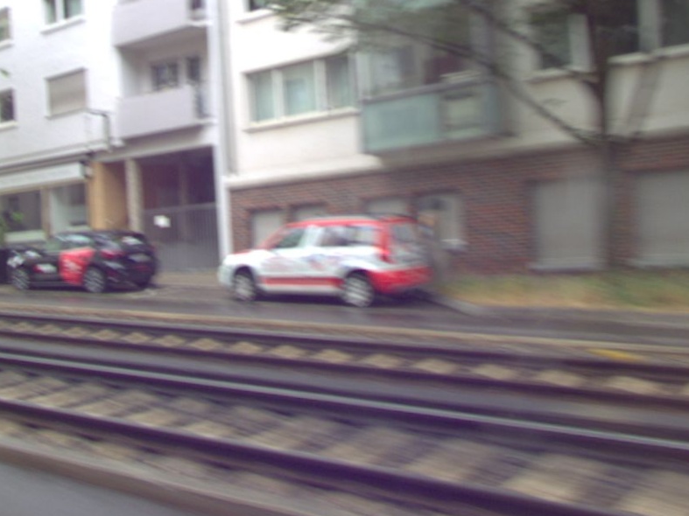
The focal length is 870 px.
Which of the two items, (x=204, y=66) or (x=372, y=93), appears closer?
(x=372, y=93)

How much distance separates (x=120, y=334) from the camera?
12.5 meters

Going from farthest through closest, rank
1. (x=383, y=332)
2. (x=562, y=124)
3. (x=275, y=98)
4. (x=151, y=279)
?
(x=275, y=98) → (x=151, y=279) → (x=562, y=124) → (x=383, y=332)

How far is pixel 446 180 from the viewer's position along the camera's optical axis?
65.2 ft

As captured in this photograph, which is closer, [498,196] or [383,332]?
[383,332]

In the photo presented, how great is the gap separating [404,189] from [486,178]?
1.96 metres

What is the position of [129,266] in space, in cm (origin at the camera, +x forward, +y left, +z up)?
(1948, 492, -18)

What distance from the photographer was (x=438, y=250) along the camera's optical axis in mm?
17591

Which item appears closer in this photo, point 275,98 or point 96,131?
point 275,98

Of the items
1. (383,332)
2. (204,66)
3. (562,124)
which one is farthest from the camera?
(204,66)

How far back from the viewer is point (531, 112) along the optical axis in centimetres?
1881

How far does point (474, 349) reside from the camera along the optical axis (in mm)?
10374

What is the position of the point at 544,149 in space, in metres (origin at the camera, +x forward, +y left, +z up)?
(18.73, -4.04, 2.20)

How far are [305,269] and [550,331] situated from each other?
466cm

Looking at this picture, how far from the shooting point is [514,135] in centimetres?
1898

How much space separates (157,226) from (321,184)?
5.86 m

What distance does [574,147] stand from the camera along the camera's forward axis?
724 inches

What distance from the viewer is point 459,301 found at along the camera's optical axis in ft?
50.6

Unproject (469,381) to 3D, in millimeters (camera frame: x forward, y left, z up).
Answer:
(9274, -1240, -1224)

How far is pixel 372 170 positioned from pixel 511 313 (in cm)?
739

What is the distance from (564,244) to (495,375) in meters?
10.0

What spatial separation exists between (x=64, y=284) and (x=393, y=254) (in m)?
8.63

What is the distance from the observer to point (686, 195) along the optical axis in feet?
57.6
